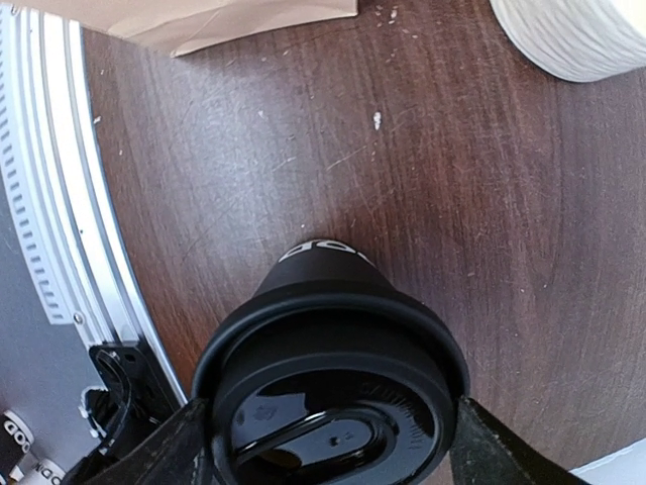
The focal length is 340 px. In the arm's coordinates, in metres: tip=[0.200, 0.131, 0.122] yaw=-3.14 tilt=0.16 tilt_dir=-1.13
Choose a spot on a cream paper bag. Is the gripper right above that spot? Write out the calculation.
Cream paper bag: at (178, 27)
Going straight down, the gripper lands at: (333, 423)
Gap right in the picture ≈ -0.075 m
Gap up in the picture ≈ 0.141 m
Picture right, in the arm's axes = (cos(yaw), sin(yaw)) = (cos(-3.14), sin(-3.14)) = (-1.000, -0.002)
Picture up, in the arm's axes = (-sin(yaw), cos(yaw)) = (0.002, -1.000)
Move = gap right · picture right + gap up · picture up = -0.075 · (-1.000, -0.002) + 0.141 · (0.002, -1.000) = (0.075, -0.141) m
Goal = tip + move = (0.200, 0.131) + (0.075, -0.141) = (0.275, -0.010) m
Distance to move = √(0.075² + (-0.141)²) = 0.160 m
Lined up (within 0.02 m)? 0.160 ≥ 0.02, so no
